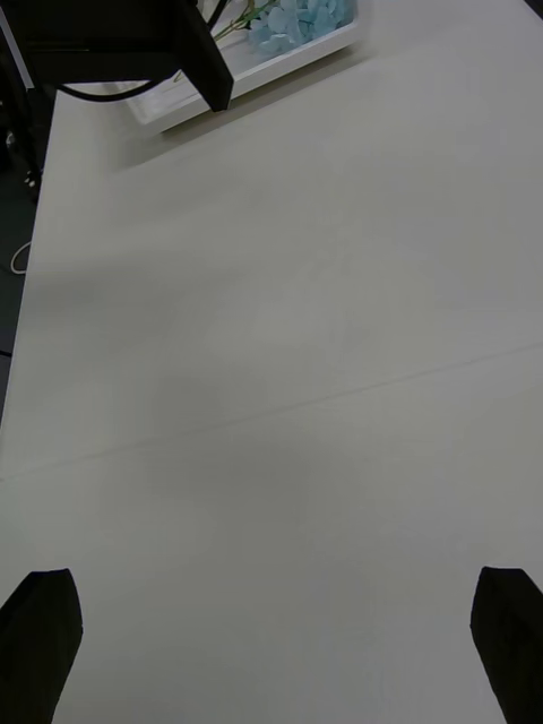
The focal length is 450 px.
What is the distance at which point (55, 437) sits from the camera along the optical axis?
0.454 m

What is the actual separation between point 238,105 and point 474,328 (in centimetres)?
48.1

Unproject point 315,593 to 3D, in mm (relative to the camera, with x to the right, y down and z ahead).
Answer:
(36, 169, 325)

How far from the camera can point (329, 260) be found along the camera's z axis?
46.2 cm

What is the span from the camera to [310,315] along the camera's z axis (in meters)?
0.437

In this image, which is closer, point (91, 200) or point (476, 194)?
point (476, 194)

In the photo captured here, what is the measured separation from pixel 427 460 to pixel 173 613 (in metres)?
0.231

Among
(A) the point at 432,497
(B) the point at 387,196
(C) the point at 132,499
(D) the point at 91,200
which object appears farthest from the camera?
(D) the point at 91,200

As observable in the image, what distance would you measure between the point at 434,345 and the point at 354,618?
22.6cm

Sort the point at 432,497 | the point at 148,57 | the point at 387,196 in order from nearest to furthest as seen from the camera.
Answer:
1. the point at 148,57
2. the point at 432,497
3. the point at 387,196

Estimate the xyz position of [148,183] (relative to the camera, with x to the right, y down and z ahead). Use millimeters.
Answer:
(-161, -248, 609)

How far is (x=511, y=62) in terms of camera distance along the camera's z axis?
1.723ft

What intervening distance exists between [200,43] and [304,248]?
0.250 meters

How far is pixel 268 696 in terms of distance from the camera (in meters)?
0.303

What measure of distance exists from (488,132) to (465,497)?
1.308ft

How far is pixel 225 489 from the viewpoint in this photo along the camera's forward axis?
14.95 inches

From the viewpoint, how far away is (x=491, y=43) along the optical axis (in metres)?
0.551

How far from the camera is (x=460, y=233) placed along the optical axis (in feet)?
1.423

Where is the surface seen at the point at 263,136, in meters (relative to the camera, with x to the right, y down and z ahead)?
(-0.003, -0.303, 0.589)

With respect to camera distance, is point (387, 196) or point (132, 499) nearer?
point (132, 499)

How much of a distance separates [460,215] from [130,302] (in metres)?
0.367

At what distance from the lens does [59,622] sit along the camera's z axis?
0.302 feet

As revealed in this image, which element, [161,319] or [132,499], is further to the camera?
[161,319]
